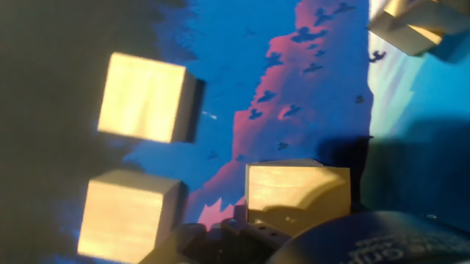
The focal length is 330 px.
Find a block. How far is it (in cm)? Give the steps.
Location: (150, 85)
Edge pixels: (140, 138), (155, 60)
Span in pixels = sqrt((155 - 140)^2 + (138 - 60)^2) = 79 px
Real span ≈ 6.2 cm
Distance = focal length * real span / span in pixels = 330 * 6.2 / 79 = 25.9 cm
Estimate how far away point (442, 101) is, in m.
0.308
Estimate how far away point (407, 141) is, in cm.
30.9
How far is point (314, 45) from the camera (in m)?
0.311
